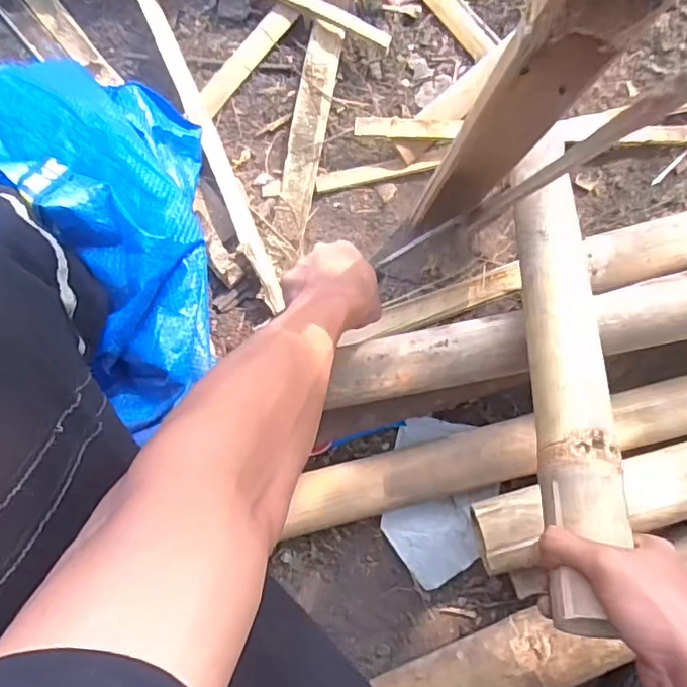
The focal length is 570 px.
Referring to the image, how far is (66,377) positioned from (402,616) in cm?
56.0

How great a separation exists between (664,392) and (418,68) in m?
0.474

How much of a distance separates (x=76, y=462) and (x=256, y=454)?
0.076 meters

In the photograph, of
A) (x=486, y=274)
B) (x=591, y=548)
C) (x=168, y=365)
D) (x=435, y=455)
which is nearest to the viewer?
(x=591, y=548)

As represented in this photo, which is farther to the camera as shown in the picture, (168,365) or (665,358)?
(665,358)

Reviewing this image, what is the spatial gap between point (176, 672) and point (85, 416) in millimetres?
114

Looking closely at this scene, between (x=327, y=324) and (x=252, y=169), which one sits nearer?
(x=327, y=324)

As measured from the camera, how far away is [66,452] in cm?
22.7

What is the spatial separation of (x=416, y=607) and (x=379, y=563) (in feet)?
0.224

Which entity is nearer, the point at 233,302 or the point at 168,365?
the point at 168,365

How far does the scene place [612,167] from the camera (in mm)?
720

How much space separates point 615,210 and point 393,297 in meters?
0.296

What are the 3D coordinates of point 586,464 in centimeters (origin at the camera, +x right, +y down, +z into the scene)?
(17.1, 8.5, 40.4)

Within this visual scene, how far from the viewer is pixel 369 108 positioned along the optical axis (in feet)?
2.301

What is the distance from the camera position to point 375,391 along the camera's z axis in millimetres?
532

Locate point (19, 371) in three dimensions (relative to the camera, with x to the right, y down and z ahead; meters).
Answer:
(-0.120, 0.010, 0.212)

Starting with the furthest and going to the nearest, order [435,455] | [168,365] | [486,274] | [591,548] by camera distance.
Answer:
[486,274] → [435,455] → [168,365] → [591,548]

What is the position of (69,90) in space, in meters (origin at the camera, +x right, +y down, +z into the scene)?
(-0.245, -0.226, 0.512)

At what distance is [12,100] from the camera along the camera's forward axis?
1.678 ft

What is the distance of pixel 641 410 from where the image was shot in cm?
60.5

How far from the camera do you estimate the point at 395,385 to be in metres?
0.531

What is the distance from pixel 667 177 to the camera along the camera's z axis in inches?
28.21

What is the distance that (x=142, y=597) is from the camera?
18.5 centimetres
